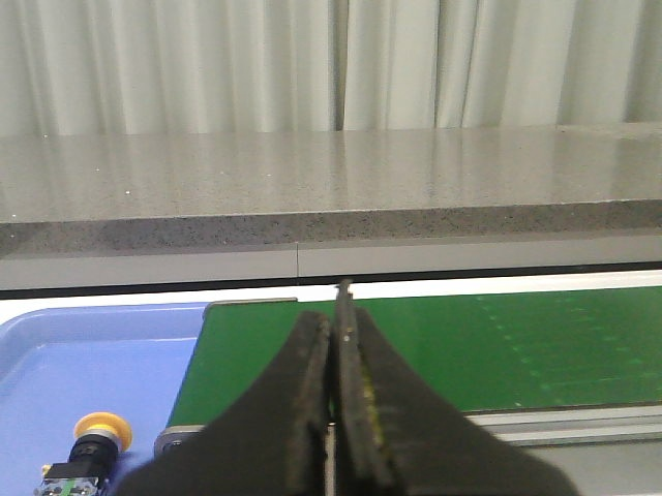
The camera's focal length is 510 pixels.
<question>what is distance of the green conveyor belt near x=497, y=346 to the camera
In cm, please. Just the number.</question>
<answer>37.3</answer>
<question>what is distance of the blue tray near x=62, y=352 to the camera
In cm, please. Just the number.</question>
<answer>49.0</answer>
<question>what is distance of the button near x=96, y=443 to the camera
In cm, please. Just the number.</question>
<answer>33.3</answer>
<question>what is distance of pixel x=503, y=122 to the camera
In cm, please. Just the number.</question>
<answer>122.9</answer>
<question>what is distance of pixel x=644, y=66 to the camera
In cm, please. Just the number.</question>
<answer>119.7</answer>
<question>what is distance of pixel x=296, y=209 to the camera
In cm, please. Just the number.</question>
<answer>61.2</answer>
<question>Identify the one closer to the camera: pixel x=329, y=316 or pixel x=251, y=84.</question>
<answer>pixel x=329, y=316</answer>
<question>How much distance lies between the blue tray near x=62, y=352 and pixel x=251, y=84, point to point? In cm, please. Just the number.</question>
<answer>79.5</answer>
